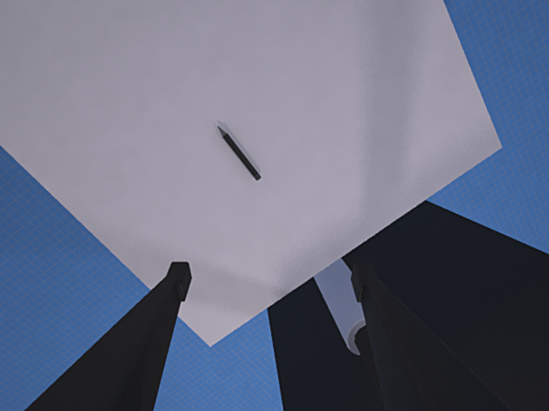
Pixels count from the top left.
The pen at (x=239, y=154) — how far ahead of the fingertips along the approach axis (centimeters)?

28.6 cm

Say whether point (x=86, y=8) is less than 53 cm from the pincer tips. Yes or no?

Yes

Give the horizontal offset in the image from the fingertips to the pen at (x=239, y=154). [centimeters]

Left: 4.8 cm

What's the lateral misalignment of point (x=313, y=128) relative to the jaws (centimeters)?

Right: 6.1 cm

